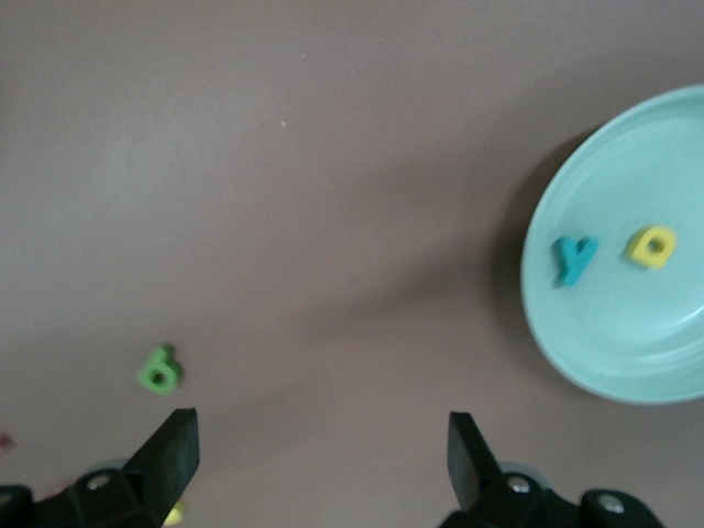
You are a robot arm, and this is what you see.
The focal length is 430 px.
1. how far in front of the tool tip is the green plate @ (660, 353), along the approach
130 millimeters
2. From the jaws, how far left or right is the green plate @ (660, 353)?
228 millimeters to the right
